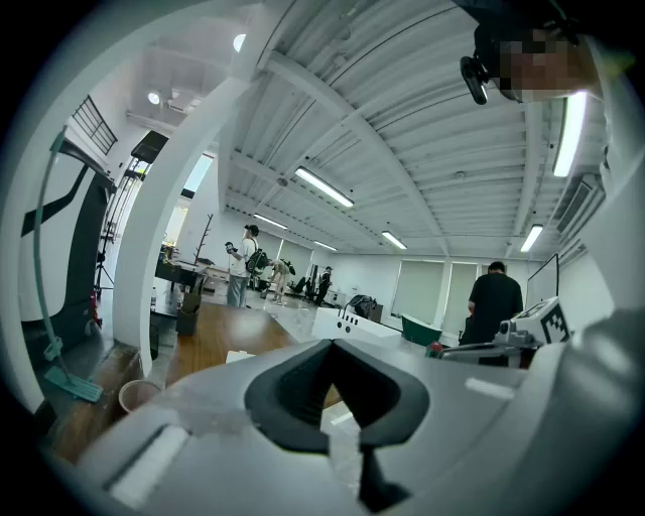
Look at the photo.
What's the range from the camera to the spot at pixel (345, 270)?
5.02 m.
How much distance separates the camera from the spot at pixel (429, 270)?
3.97 m, roughly.
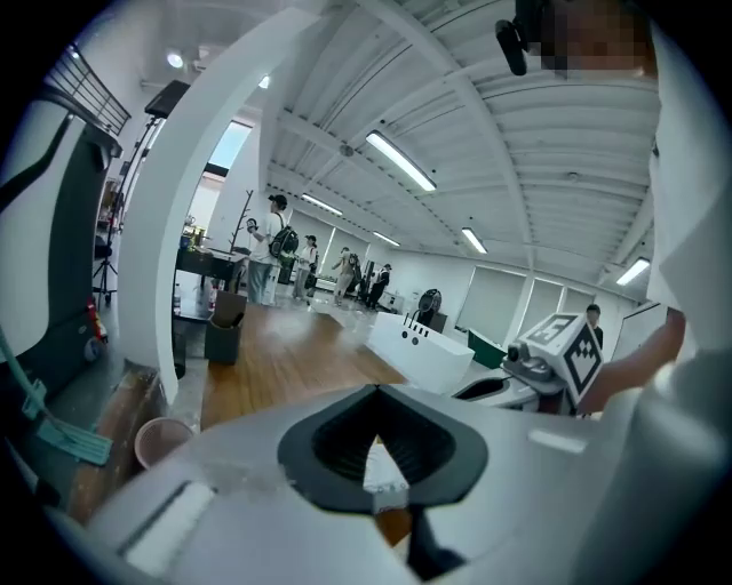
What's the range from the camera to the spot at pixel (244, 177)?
3.62 m.
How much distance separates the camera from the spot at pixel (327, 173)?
3.01 m, roughly.
